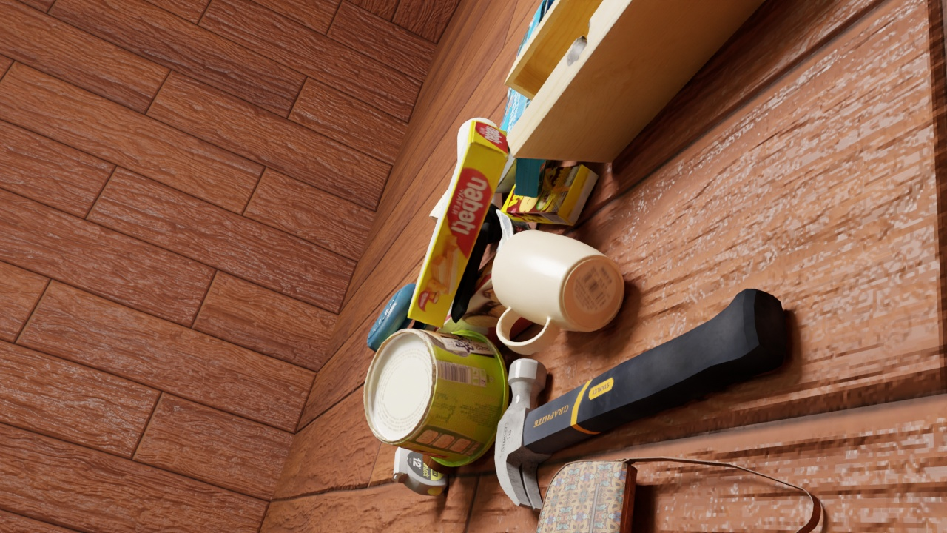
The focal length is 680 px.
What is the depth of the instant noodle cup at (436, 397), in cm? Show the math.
Edges: (363, 397), (509, 397)
True size ~ 15.4 cm
Size in the image = 509 - 363 = 146 px
Distance from the camera = focal length * true size / size in the image = 680 * 15.4 / 146 = 71.7 cm
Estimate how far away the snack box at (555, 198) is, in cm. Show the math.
Edges: (507, 195), (589, 195)
True size ~ 9.3 cm
Size in the image = 589 - 507 = 82 px
Distance from the camera = focal length * true size / size in the image = 680 * 9.3 / 82 = 77.1 cm
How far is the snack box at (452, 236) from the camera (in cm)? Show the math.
Edges: (490, 120), (432, 326)
True size ~ 22.1 cm
Size in the image = sqrt((490 - 432)**2 + (326 - 120)**2) = 214 px
Distance from the camera = focal length * true size / size in the image = 680 * 22.1 / 214 = 70.2 cm
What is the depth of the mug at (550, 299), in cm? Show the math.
Edges: (493, 289), (624, 289)
True size ~ 11.2 cm
Size in the image = 624 - 493 = 131 px
Distance from the camera = focal length * true size / size in the image = 680 * 11.2 / 131 = 58.1 cm
